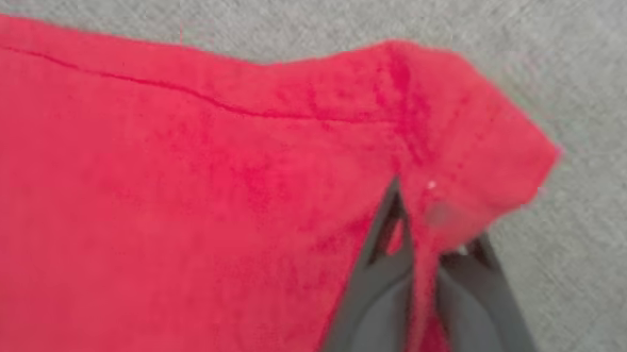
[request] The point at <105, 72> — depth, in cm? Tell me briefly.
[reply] The camera is separated from the point at <105, 72> by 16.9 cm.
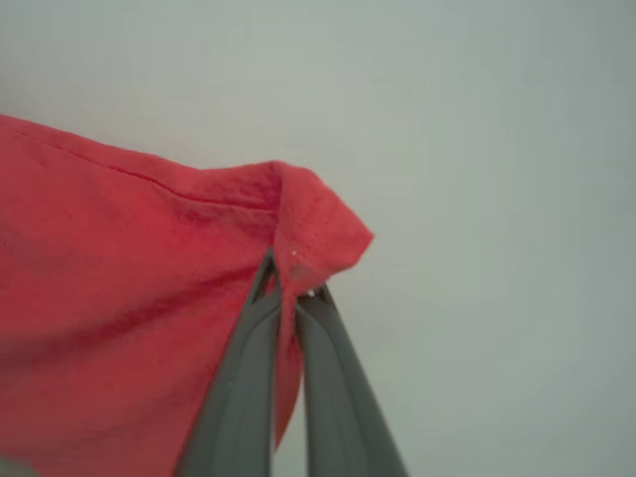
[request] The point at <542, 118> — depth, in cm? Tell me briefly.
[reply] The camera is separated from the point at <542, 118> by 22.0 cm.
